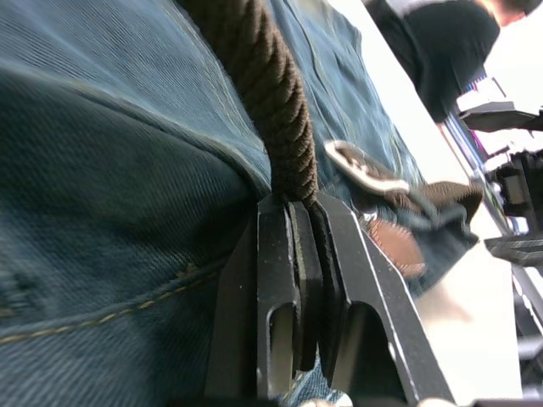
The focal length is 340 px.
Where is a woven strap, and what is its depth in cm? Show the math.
Location: (271, 86)
Edges: (242, 102), (299, 74)
Size in pixels = √((299 - 242)² + (102 - 74)²) = 64 px
True size ≈ 1.3 cm
Depth = focal length × true size / size in pixels = 340 × 1.3 / 64 = 6.9 cm
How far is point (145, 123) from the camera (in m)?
0.09
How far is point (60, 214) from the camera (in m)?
0.07
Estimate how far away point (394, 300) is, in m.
0.06
